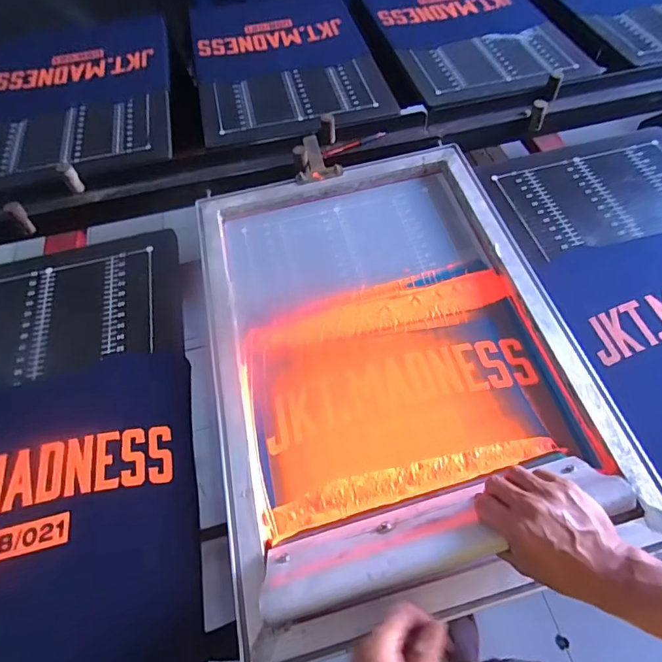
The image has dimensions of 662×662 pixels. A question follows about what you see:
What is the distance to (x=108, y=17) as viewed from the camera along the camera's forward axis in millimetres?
1607

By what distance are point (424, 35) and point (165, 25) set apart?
647 mm

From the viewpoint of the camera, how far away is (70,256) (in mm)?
766

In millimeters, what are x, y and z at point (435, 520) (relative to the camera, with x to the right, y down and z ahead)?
(103, 186, 452)

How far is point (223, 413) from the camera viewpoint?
22.90 inches

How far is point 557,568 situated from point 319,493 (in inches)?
10.17

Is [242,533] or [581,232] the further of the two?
[581,232]

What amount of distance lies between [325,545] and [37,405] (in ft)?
1.447

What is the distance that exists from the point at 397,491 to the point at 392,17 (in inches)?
42.78

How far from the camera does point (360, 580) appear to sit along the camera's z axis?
403 mm

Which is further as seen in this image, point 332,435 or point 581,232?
point 581,232

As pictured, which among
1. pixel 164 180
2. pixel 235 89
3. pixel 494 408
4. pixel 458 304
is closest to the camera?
pixel 494 408

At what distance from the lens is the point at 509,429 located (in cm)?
55.9

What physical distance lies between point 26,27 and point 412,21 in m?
1.346

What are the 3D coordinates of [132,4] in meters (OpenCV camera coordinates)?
(-0.689, -1.139, 1.596)

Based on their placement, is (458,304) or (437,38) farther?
(437,38)

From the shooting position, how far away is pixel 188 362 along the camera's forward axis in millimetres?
665

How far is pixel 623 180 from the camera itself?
757 mm

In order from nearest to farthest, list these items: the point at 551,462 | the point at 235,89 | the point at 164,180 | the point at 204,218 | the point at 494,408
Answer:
the point at 551,462
the point at 494,408
the point at 204,218
the point at 164,180
the point at 235,89

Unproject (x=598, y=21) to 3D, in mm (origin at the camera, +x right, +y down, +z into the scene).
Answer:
(621, -718, 1015)

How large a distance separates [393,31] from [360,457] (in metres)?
0.984

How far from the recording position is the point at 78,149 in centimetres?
89.2

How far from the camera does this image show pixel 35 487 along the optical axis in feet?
1.864
